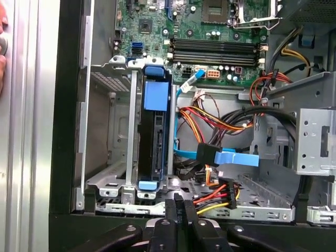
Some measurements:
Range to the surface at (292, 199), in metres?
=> 0.243 metres
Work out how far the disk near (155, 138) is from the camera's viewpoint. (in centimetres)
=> 19.8 centimetres
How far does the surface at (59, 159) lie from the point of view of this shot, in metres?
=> 0.177 metres
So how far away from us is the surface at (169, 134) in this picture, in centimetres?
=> 20.3 centimetres
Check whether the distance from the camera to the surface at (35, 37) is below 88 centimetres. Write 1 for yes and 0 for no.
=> 1
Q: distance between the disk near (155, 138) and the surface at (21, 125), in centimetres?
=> 28.6 centimetres
